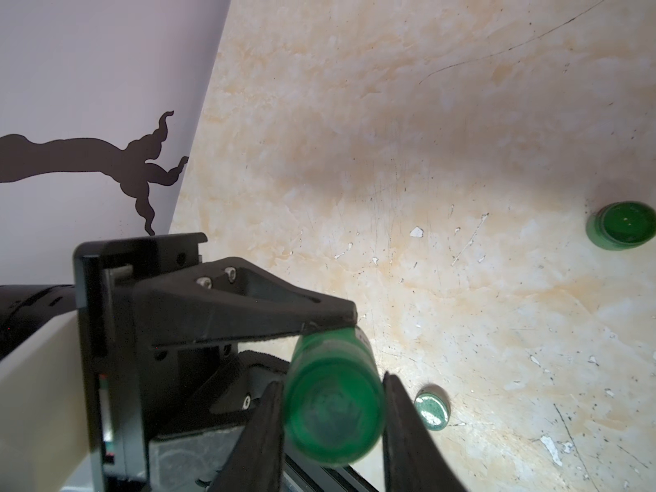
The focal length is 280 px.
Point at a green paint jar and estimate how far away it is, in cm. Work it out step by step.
Location: (334, 395)
Endpoints: (283, 408), (383, 390)
Apparent size = sqrt((383 - 283)^2 + (408 - 390)^2) = 102 px
Actual size: about 3.0 cm
Depth = focal length * actual size / apparent size = 280 * 3.0 / 102 = 8.2 cm
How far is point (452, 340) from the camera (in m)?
0.28
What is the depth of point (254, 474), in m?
0.06
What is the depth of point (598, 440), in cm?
21.9
